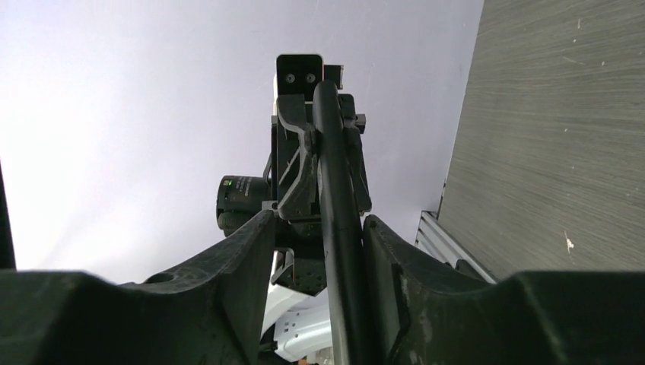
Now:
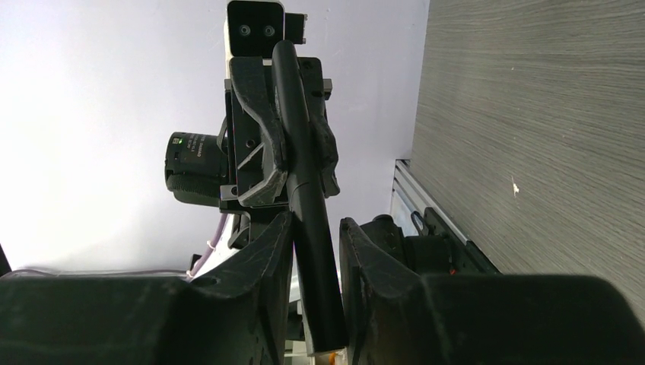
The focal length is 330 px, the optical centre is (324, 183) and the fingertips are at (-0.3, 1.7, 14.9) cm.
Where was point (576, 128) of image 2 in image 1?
[642, 188]
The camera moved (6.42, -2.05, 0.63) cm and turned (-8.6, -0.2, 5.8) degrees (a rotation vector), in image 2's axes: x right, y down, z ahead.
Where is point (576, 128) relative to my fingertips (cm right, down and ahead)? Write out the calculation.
Same point in image 1: (642, 188)
Lens distortion: small
Without the rotation = (642, 188) rotated by (8.6, 0.2, -5.8) degrees = (646, 105)
Shift in x = 646 − 576 = 70 px
Pixels from centre = 646 − 324 = 322 px
Depth = (focal length × move right − pixels from centre × move ahead) ÷ shift = (330 × 6.42 − 322 × 0.63) ÷ 70 = (2118.6 − 202.86) ÷ 70 = 1915.74 ÷ 70 = 27.4 cm
Right of the camera ≈ 21.3 cm
Down from the camera ≈ -4.6 cm
From the fingertips = (right, down, depth) − fingertips = (21.3, -4.6, 27.4) − (-0.3, 1.7, 14.9) = (21.6, -6.3, 12.5) cm
Is that point where the fingertips would close? no
